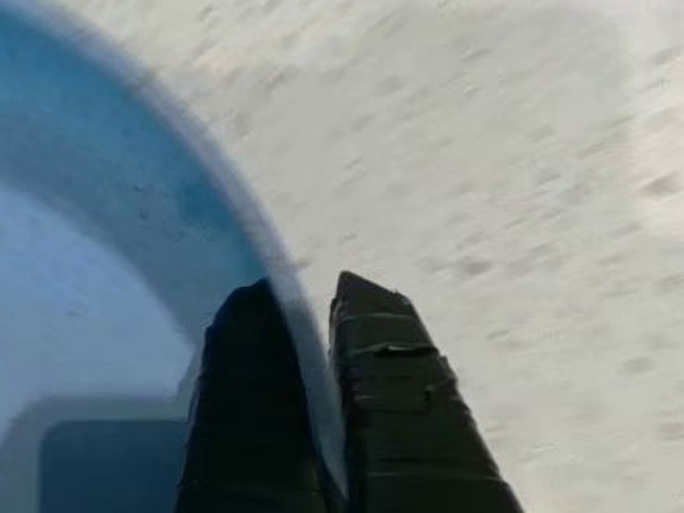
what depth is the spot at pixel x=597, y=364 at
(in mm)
Around 178 millimeters

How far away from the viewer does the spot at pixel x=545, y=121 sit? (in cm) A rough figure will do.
Around 19 centimeters

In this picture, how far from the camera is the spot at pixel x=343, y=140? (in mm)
Around 191 millimeters

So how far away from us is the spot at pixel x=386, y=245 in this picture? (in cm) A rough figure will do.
Around 18 centimeters

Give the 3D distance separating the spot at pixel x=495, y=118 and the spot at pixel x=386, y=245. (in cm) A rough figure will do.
Around 3 centimeters

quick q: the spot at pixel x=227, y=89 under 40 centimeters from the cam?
Yes

